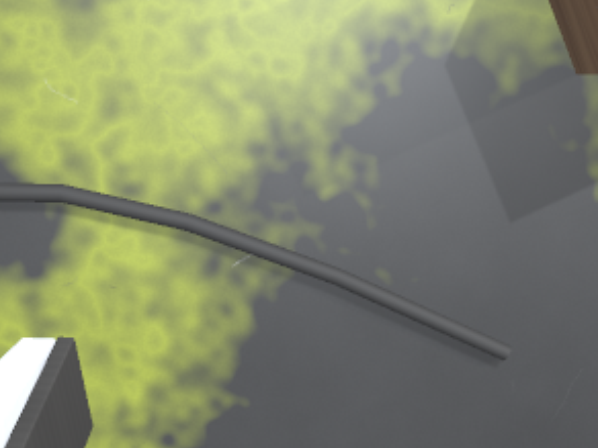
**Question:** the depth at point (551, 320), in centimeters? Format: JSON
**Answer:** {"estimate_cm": 26.6}

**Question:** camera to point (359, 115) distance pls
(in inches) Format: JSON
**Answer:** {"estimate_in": 10.0}

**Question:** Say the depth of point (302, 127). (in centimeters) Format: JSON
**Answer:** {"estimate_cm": 25.5}

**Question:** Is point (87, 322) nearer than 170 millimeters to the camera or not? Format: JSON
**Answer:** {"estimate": false}

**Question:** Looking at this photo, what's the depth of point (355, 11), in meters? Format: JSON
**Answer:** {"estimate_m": 0.250}

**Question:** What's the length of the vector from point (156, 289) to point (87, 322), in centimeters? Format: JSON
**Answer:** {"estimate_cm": 2.2}

